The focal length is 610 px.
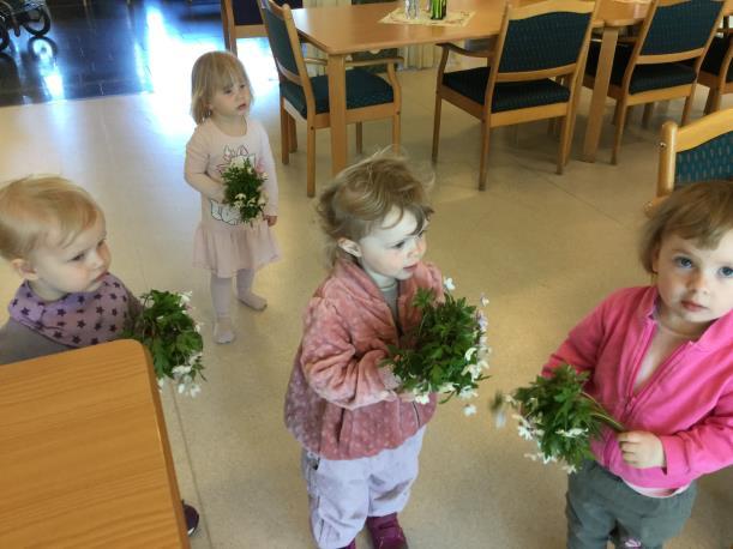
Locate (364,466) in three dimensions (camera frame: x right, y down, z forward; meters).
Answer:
(-0.01, 0.45, 1.43)

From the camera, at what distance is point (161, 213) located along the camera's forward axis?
336 cm

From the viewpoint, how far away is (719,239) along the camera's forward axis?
3.47 ft

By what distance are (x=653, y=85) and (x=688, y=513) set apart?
10.2ft

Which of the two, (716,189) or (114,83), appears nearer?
(716,189)

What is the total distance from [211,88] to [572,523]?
5.51 feet

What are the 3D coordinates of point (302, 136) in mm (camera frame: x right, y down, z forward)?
(-457, -996, 4355)

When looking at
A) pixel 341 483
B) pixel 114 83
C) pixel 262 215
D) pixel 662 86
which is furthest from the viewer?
pixel 114 83

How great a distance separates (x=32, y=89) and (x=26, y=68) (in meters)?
0.76

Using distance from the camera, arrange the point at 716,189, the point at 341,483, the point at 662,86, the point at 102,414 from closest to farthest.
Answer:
the point at 102,414 → the point at 716,189 → the point at 341,483 → the point at 662,86

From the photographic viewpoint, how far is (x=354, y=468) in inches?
55.4

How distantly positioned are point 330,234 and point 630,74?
10.3 ft

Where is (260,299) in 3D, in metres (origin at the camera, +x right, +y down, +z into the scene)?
(-0.46, 0.11, 2.66)

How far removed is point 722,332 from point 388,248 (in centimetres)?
63

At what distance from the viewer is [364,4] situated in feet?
13.9

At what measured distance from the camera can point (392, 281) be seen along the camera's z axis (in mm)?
1279

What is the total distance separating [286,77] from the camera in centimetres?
364

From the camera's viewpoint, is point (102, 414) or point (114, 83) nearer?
point (102, 414)

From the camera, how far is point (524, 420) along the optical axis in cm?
114

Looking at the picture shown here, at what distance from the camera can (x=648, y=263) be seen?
1.22m

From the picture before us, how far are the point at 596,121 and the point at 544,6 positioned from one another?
3.16ft

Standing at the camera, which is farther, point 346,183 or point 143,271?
point 143,271

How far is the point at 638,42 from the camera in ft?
11.6
